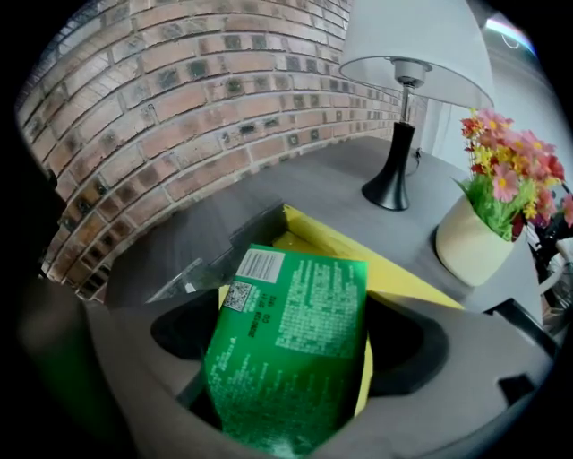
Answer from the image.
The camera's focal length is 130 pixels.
Estimate how far from the lens the spot at pixel (406, 259) is. Report lengths in centimetres. No need to be exact. Digits only. 14
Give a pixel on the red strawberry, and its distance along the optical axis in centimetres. not visible
